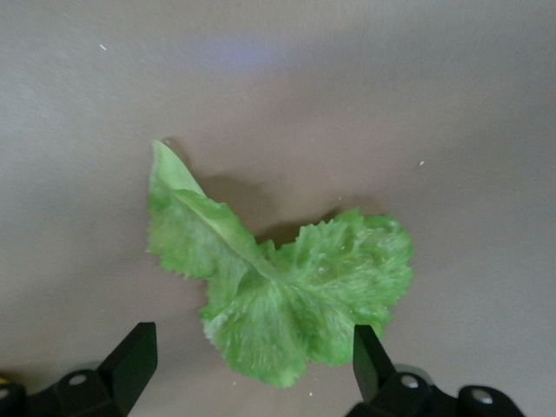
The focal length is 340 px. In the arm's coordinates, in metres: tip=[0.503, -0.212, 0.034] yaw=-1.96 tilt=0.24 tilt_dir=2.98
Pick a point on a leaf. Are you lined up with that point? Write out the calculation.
Leaf: pixel (278, 286)
Spot straight below the gripper: (257, 299)
Gap right in the picture ≈ 0.012 m
Gap up in the picture ≈ 0.006 m
Picture right, in the arm's axes = (cos(yaw), sin(yaw)) = (cos(-1.96), sin(-1.96)) = (-0.379, -0.925)
Picture up, in the arm's axes = (-sin(yaw), cos(yaw)) = (0.925, -0.379)
Move = gap right × picture right + gap up × picture up = 0.012 × (-0.379, -0.925) + 0.006 × (0.925, -0.379) = (0.001, -0.013) m
Goal = tip + move = (0.503, -0.212) + (0.001, -0.013) = (0.504, -0.225) m
Distance to move = √(0.001² + (-0.013)²) = 0.013 m
Lined up (within 0.02 m)? 0.013 < 0.02, so yes
